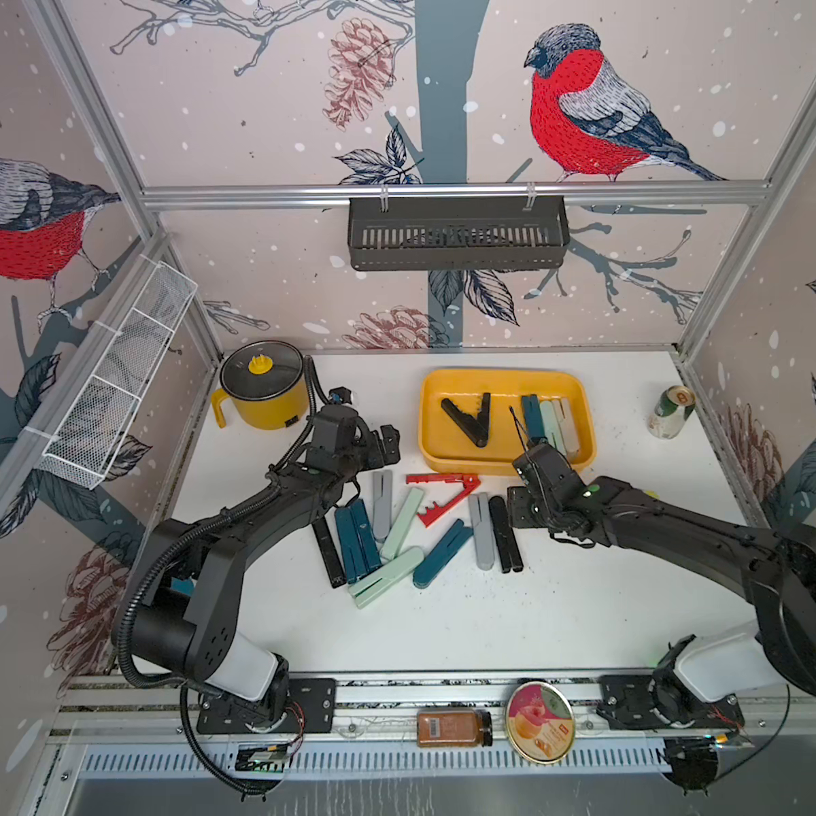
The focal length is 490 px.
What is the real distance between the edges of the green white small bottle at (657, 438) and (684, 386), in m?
0.122
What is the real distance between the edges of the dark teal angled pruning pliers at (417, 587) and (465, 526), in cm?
13.6
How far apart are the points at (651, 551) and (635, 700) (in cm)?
33.4
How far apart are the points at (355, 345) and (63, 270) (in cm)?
63.2
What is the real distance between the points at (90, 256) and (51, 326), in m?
0.152
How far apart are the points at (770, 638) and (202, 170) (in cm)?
108.6
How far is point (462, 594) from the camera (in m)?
0.855
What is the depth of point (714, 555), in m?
0.494
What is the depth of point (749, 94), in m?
0.841
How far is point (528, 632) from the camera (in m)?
0.826
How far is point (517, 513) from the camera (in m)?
0.793
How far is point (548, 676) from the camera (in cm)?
78.7
